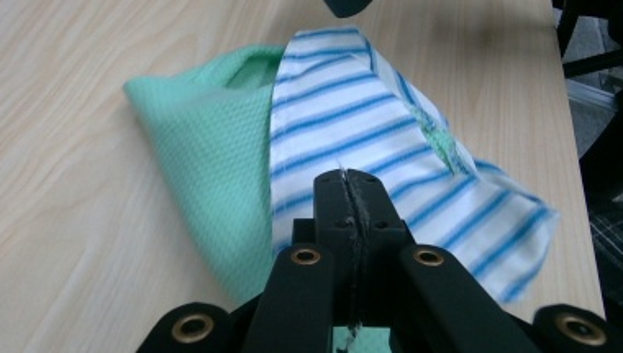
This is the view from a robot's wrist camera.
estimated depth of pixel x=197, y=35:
20.5 cm.
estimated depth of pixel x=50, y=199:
14.8 cm.
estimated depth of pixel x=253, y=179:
14.1 cm.
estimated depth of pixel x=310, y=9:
23.3 cm.
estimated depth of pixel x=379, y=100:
18.4 cm.
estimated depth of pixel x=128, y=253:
14.3 cm.
